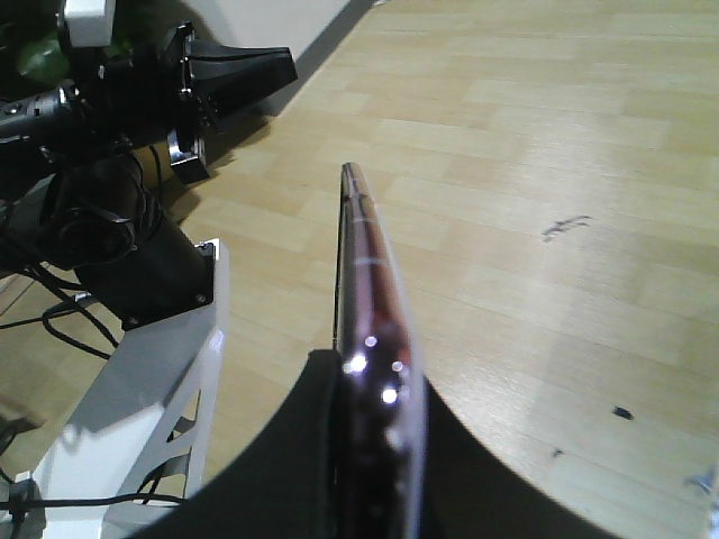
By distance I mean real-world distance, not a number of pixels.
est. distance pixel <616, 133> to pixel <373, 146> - 2.4 ft
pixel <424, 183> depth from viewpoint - 5.5 ft
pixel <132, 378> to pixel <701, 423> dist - 3.5 ft
